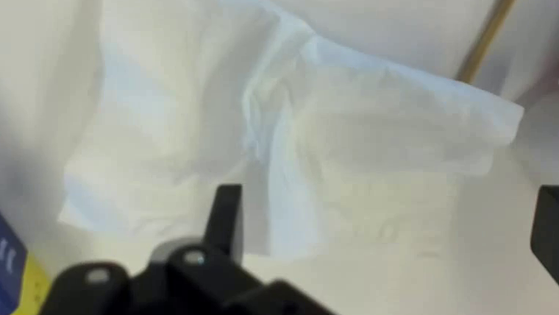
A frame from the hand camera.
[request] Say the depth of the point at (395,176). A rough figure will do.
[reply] Around 10 in.
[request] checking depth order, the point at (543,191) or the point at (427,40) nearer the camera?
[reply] The point at (543,191).
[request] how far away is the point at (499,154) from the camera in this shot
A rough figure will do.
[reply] Around 11 in.
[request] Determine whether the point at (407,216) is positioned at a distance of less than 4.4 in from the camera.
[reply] No.
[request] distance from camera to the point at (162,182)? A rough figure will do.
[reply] Around 8 in.
